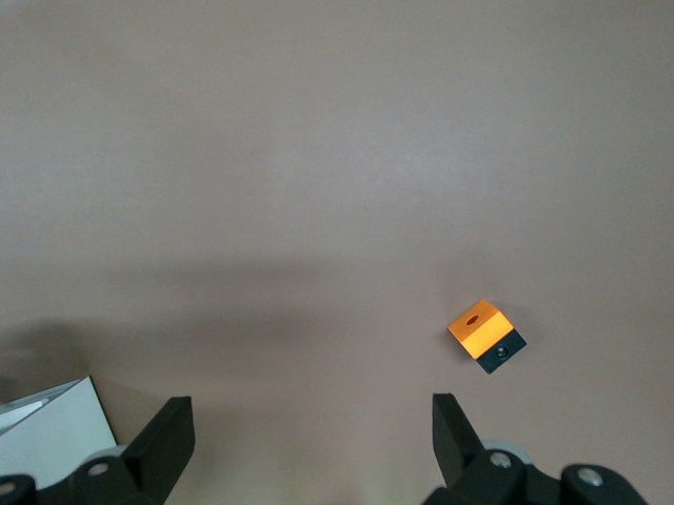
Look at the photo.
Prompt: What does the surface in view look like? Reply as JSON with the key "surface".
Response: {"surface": "plain, smooth, greyish-beige, slightly shiny"}

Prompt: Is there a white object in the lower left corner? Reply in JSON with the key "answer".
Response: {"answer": "yes"}

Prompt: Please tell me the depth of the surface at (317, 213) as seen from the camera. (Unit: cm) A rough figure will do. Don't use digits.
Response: sixty-two centimetres

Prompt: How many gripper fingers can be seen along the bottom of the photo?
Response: Two

